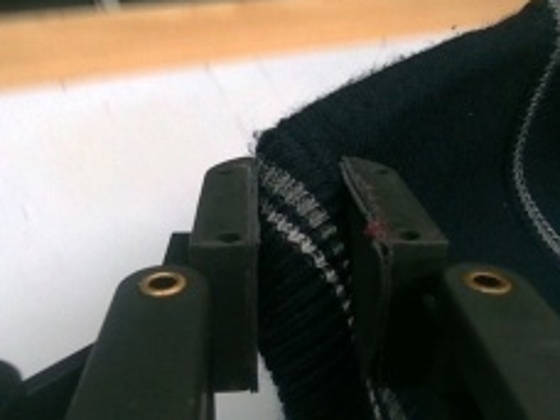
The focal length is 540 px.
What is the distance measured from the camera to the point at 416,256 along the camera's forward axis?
0.279 ft

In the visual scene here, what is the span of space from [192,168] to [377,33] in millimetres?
206

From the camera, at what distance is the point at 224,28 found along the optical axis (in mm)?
368

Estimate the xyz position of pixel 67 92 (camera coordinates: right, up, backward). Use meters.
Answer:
(-0.111, 0.061, -0.278)

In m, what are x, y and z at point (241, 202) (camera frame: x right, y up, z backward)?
(-0.007, 0.001, -0.100)

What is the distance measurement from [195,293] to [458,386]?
1.54 inches

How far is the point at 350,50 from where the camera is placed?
0.345 metres

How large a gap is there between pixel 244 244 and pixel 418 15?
0.383m

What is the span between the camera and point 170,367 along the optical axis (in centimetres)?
6.1

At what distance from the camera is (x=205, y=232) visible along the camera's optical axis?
88mm

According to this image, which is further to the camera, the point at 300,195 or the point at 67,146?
the point at 67,146

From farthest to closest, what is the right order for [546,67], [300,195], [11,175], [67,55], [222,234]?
[67,55] → [11,175] → [546,67] → [300,195] → [222,234]

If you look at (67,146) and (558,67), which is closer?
(558,67)

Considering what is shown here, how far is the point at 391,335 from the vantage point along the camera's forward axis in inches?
3.44

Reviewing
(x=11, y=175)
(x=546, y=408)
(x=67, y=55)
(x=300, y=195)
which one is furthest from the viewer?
(x=67, y=55)

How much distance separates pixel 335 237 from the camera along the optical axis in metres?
0.104

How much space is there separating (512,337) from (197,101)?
0.246m

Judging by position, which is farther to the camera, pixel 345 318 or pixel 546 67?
pixel 546 67

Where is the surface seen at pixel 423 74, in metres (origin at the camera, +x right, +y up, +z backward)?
(0.042, 0.040, -0.161)

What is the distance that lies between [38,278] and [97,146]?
0.253 feet

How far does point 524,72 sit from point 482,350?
14.0 centimetres

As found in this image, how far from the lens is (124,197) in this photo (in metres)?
0.238

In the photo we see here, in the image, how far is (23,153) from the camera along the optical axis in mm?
245
